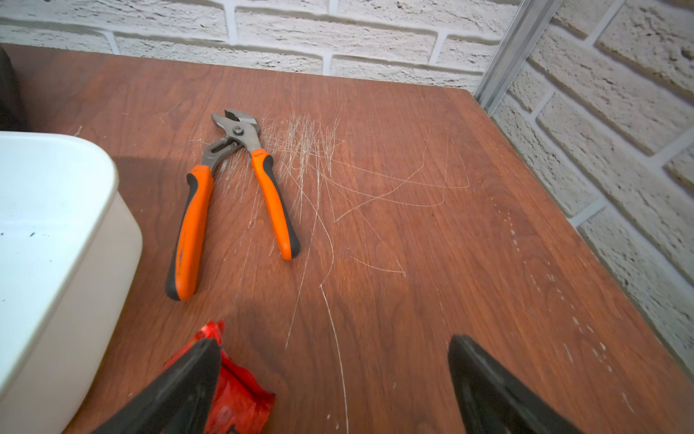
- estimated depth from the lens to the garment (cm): can't see any garment
